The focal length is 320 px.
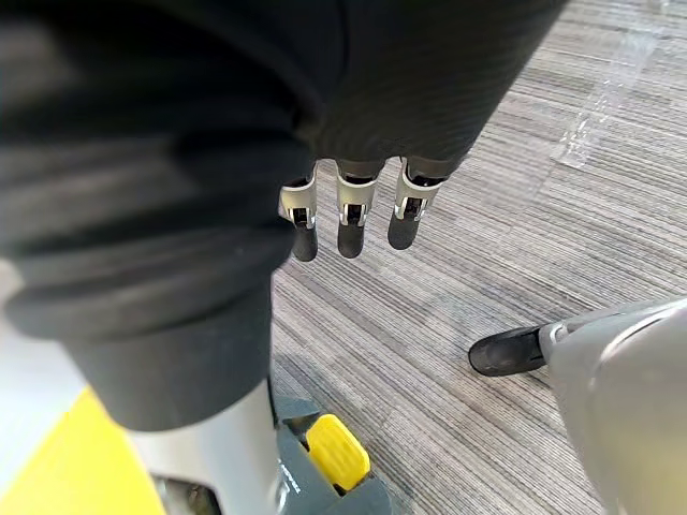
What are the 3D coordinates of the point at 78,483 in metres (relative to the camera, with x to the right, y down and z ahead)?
(-0.220, 0.185, 0.277)

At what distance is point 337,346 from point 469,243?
315mm

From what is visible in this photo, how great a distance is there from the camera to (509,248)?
1.816 ft

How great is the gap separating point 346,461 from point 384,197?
19.44 inches

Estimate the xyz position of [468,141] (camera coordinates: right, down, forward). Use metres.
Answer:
(0.037, -0.036, 0.089)

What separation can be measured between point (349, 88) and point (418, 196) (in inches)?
3.51

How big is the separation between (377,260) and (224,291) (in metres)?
0.602

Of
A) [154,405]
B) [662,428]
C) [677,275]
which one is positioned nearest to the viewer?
[154,405]

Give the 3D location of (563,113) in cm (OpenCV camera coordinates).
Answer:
(40.3, -27.5, 56.4)

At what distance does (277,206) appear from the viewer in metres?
0.062

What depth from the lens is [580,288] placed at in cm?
49.8

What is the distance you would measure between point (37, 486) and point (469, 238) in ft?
2.125

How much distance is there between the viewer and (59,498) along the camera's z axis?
0.277 metres

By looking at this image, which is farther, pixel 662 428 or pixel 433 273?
pixel 433 273

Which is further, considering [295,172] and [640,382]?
[640,382]

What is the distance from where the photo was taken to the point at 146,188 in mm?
44

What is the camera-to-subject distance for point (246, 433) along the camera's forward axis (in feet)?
0.214

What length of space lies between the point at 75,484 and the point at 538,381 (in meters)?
0.578

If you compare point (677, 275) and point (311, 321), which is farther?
point (311, 321)

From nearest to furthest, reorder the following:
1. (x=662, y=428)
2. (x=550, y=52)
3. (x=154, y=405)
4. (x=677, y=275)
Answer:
(x=154, y=405) < (x=662, y=428) < (x=677, y=275) < (x=550, y=52)

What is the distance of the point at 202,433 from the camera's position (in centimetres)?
5.9

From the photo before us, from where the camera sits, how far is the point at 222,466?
0.207ft

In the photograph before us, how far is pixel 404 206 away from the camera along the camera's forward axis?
15.7 centimetres
